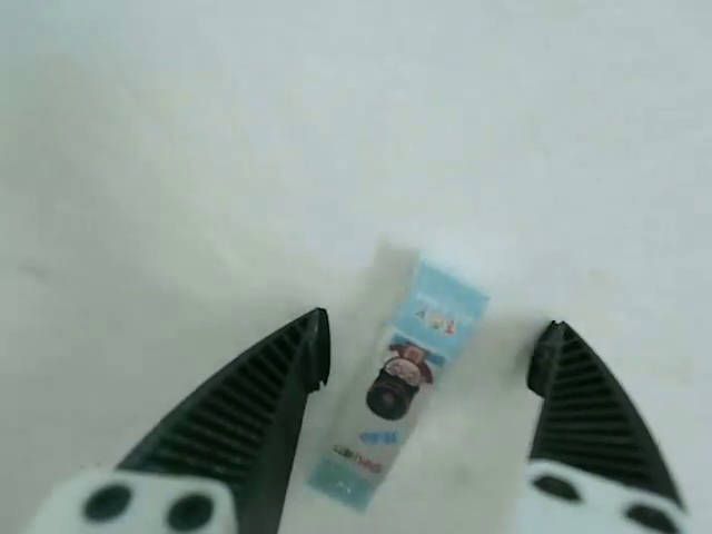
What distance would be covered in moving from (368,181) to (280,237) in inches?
1.05

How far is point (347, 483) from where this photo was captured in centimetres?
13.4

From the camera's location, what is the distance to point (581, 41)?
0.118m

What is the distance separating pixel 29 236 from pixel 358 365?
94mm

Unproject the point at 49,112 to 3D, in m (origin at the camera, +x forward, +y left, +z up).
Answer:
(0.130, 0.082, 0.040)

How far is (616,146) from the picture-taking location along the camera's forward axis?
0.120 metres

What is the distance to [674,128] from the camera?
118mm

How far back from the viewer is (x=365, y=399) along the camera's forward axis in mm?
130

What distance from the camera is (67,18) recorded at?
0.128m

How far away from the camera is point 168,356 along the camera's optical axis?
0.134 meters

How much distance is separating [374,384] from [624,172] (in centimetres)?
8.0

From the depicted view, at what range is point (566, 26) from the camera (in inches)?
4.66

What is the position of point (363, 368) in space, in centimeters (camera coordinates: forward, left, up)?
(13.2, 0.1, -2.7)

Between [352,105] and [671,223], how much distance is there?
82mm

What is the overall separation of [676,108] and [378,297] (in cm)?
8.3

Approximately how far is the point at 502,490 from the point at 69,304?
12.5 cm

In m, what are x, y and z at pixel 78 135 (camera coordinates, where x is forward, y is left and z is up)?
(0.130, 0.075, 0.034)

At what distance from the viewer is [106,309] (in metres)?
0.134
